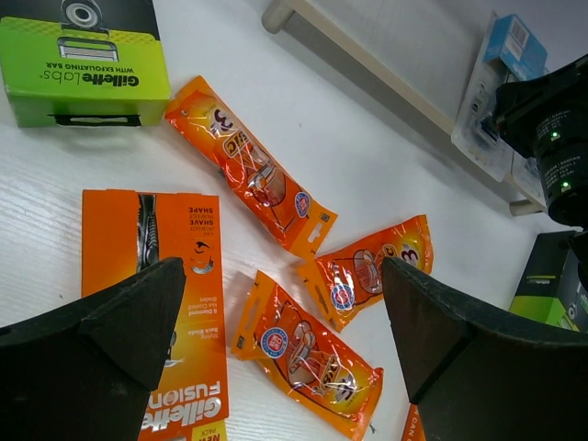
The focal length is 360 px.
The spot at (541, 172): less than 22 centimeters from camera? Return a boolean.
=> False
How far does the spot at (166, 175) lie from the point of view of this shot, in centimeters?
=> Approximately 30.1 centimeters
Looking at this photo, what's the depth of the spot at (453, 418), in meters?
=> Approximately 0.086 meters
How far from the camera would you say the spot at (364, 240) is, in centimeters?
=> Approximately 38.8 centimeters
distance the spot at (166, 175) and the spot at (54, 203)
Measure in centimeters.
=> Approximately 8.3 centimeters
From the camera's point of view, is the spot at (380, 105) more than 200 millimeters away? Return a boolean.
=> True
